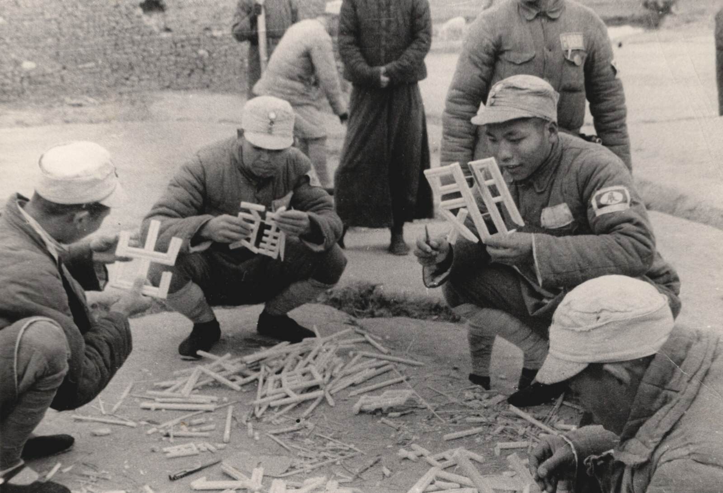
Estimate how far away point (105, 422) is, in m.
3.896
